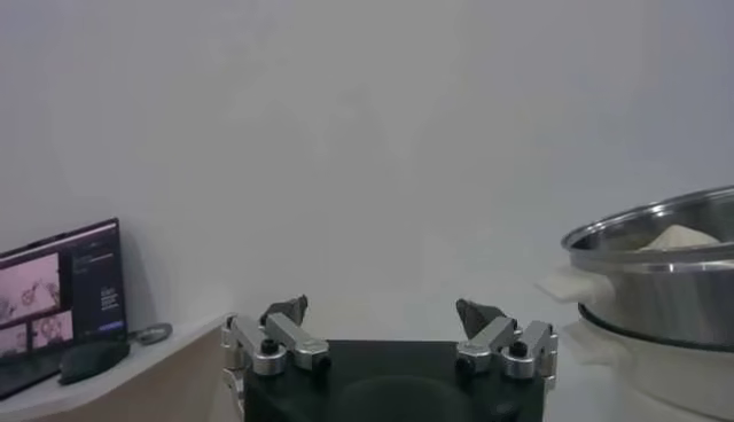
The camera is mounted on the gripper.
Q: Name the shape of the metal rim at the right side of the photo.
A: Round, seen as an oval
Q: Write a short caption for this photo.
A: Robot gripper between a laptop and a steamer
Q: Compared to the steamer at x=654, y=287, how much farther from the lens is the spot at pixel x=235, y=232? A rough figure will do.
A: 512 millimeters
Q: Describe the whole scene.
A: A black gripper with two silver metal jaws reaches up from the bottom of the view, in front of a plain pale wall. On the right is a stacked metal and cream-coloured pot that looks like a steamer, with something pale inside. On the left, an open laptop with its screen on sits on a white surface beside a dark computer mouse.
Q: What's the depth to the spot at pixel x=432, y=75? A rough figure will do.
A: 719 millimeters
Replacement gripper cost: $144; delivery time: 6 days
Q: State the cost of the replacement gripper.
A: The replacement gripper costs $144.
